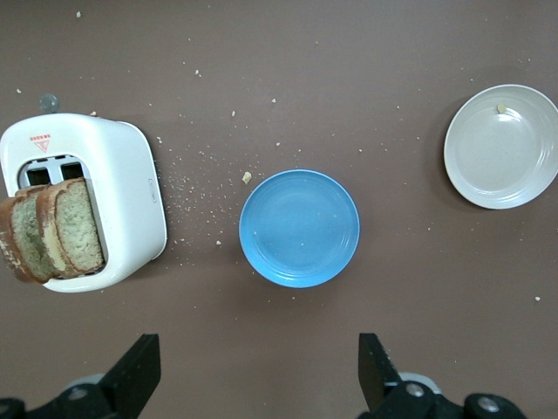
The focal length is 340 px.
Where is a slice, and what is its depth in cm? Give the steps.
Location: (64, 213)
Edges: (57, 184), (78, 275)
Size in the image = sqrt((78 - 57)^2 + (275 - 184)^2) = 93 px
Physical size: about 10.2 cm
Depth = focal length * physical size / size in the image = 340 * 10.2 / 93 = 37.3 cm
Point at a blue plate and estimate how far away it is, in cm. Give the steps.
Location: (299, 229)
Edges: (257, 270), (341, 186)
Size in the image = sqrt((341 - 257)^2 + (270 - 186)^2) = 119 px
Physical size: about 19.7 cm
Depth = focal length * physical size / size in the image = 340 * 19.7 / 119 = 56.3 cm
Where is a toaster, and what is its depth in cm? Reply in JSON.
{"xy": [53, 148], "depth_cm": 39.6}
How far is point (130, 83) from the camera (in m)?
0.541
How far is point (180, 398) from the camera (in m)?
0.628
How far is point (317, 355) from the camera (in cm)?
61.7
